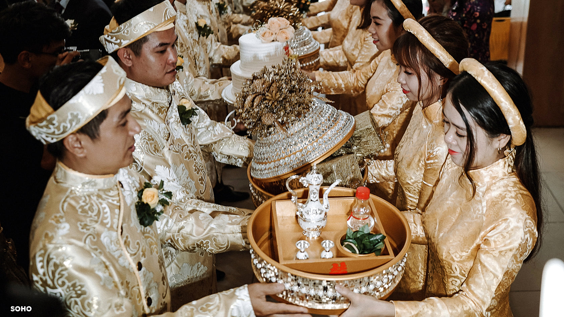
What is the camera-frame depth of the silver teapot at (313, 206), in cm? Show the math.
Edge pixels: (315, 164), (310, 238)
True size parallel to the image plane ≈ 28.3 cm
Apparent size = √((315 − 310)² + (238 − 164)²) = 74 px
Focal length ≈ 510 px
Depth = focal length × true size / apparent size = 510 × 28.3 / 74 = 195.0 cm
